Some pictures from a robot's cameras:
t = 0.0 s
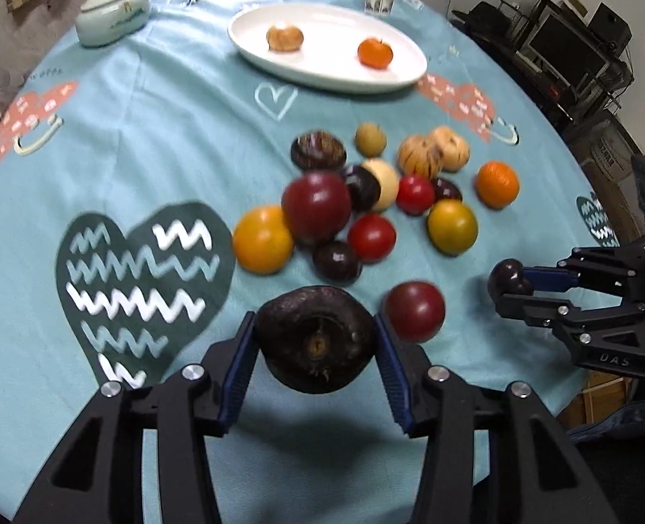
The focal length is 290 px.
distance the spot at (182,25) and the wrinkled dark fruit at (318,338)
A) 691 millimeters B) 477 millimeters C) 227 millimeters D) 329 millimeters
B)
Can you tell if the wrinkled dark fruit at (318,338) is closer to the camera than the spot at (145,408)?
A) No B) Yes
A)
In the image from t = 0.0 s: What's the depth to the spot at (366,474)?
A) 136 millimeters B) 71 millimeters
A)
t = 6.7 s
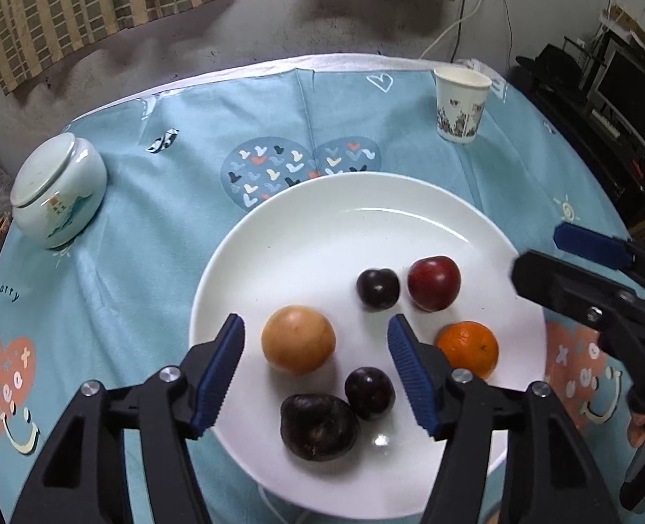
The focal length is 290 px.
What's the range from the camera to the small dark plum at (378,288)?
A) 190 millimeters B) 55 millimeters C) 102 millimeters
A)
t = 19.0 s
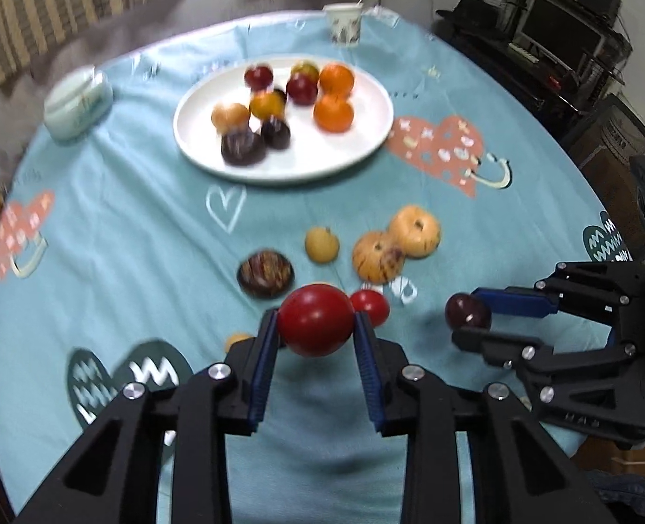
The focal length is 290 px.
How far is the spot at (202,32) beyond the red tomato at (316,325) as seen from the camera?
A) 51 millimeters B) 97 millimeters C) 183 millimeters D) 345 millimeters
D)
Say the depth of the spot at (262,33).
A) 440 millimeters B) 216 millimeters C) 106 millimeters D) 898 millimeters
A)
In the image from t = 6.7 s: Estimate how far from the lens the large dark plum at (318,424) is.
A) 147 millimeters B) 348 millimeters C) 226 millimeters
A)
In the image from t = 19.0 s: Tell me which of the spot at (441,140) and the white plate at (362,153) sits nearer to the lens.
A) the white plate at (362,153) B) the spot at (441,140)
A)
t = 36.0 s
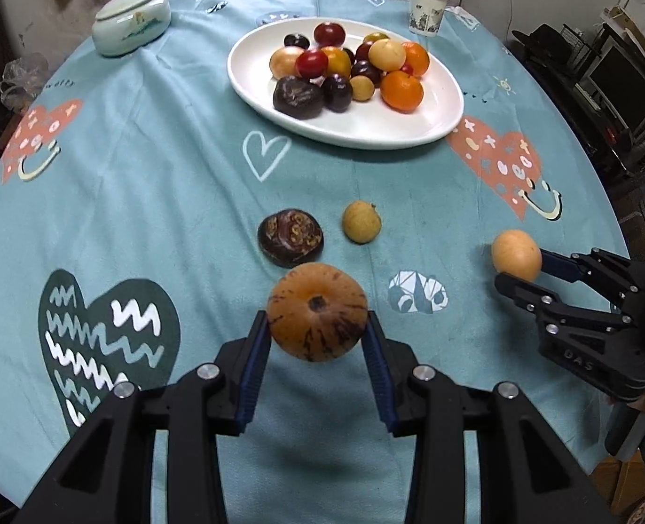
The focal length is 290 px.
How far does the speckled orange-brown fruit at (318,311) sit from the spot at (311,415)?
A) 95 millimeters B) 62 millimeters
A)
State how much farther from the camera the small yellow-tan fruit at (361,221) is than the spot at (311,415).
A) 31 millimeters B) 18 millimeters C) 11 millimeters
A)
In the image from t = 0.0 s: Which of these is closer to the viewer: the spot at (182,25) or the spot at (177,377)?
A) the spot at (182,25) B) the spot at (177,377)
B)
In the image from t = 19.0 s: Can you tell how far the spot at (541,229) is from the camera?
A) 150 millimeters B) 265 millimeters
B)
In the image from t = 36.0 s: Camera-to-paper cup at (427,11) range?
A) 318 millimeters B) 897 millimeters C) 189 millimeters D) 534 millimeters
A)
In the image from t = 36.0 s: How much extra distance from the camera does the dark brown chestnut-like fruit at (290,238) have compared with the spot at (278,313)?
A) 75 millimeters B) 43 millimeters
A)
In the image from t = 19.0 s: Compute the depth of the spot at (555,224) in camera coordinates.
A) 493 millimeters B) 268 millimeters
B)
